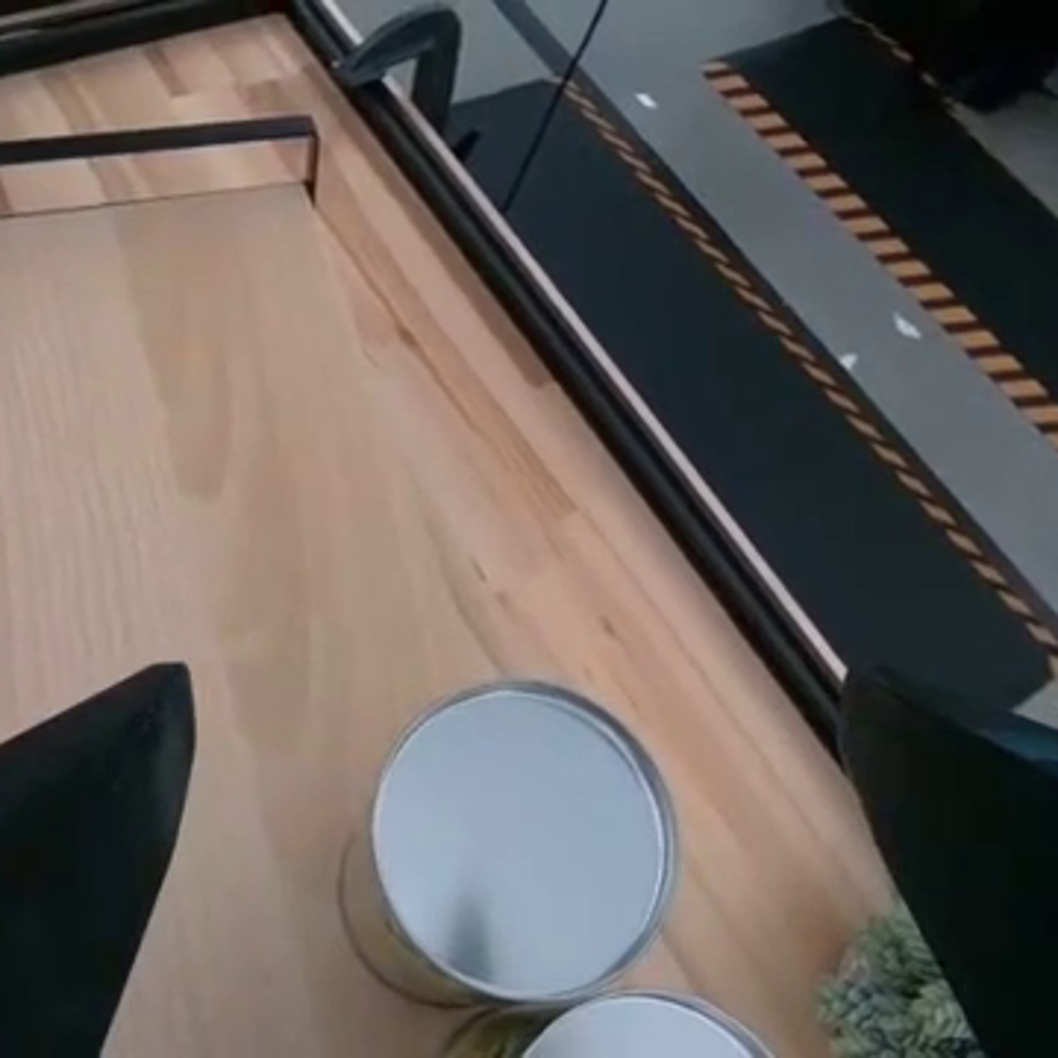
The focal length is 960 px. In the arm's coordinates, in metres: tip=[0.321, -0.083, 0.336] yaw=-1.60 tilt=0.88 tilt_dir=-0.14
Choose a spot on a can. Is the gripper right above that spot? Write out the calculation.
Can: at (512, 853)
Going straight down, the gripper lands at: (423, 864)
Gap right in the image ≈ 0.019 m
Gap up in the image ≈ 0.004 m
Image right, in the arm's axes = (cos(yaw), sin(yaw)) = (cos(-1.60), sin(-1.60)) = (-0.029, -1.000)
Image up, in the arm's axes = (-sin(yaw), cos(yaw)) = (1.000, -0.029)
Move = gap right · image right + gap up · image up = 0.019 · (-0.029, -1.000) + 0.004 · (1.000, -0.029) = (0.003, -0.019) m
Target = tip + move = (0.321, -0.083) + (0.003, -0.019) = (0.324, -0.102) m
Length of the move = √(0.003² + (-0.019)²) = 0.019 m
Lined up (within 0.02 m)? 0.019 < 0.02, so yes
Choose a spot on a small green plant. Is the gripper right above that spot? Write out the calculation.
Small green plant: at (891, 1012)
Going straight down, the gripper lands at: (423, 864)
Gap right in the image ≈ 0.207 m
Gap up in the image ≈ -0.019 m
Image right, in the arm's axes = (cos(yaw), sin(yaw)) = (cos(-1.60), sin(-1.60)) = (-0.029, -1.000)
Image up, in the arm's axes = (-sin(yaw), cos(yaw)) = (1.000, -0.029)
Move = gap right · image right + gap up · image up = 0.207 · (-0.029, -1.000) + (-0.019) · (1.000, -0.029) = (-0.025, -0.206) m
Target = tip + move = (0.321, -0.083) + (-0.025, -0.206) = (0.296, -0.289) m
Length of the move = √((-0.025)² + (-0.206)²) = 0.208 m
Lined up (within 0.02 m)? 0.208 ≥ 0.02, so no
